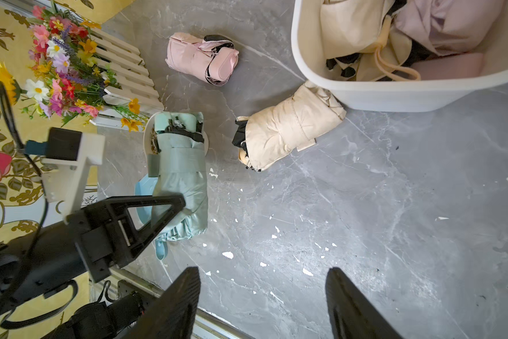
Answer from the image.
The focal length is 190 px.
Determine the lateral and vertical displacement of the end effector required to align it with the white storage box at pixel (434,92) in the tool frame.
right 4.5 inches, up 2.8 inches
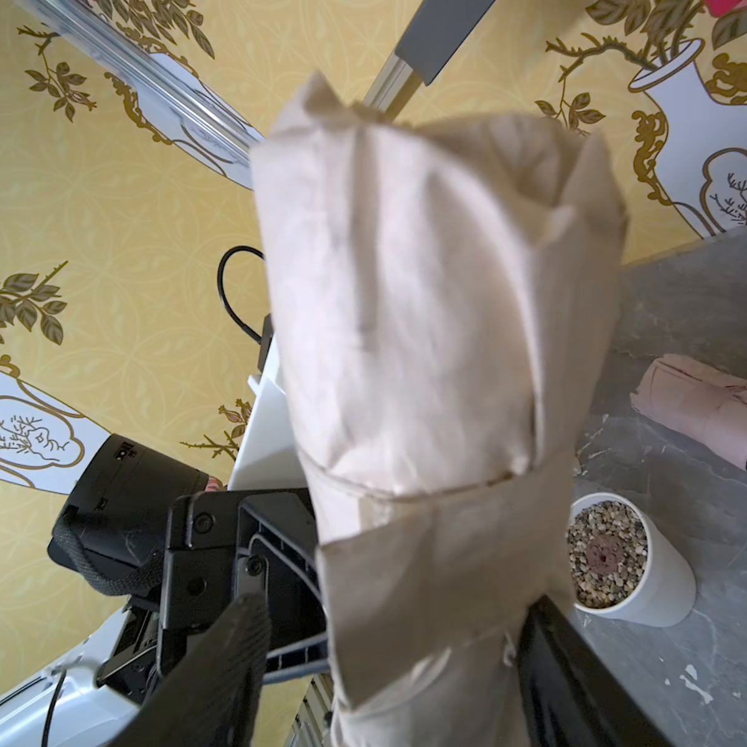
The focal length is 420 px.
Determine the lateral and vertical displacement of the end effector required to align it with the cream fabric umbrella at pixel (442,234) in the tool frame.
right 0.3 inches, up 3.1 inches
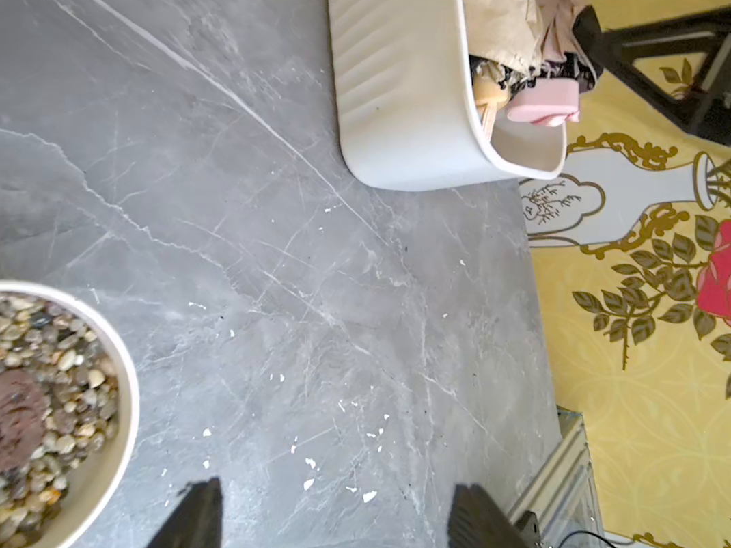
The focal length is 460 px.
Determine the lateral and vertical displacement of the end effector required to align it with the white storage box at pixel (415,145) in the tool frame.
right 2.4 inches, up 0.1 inches
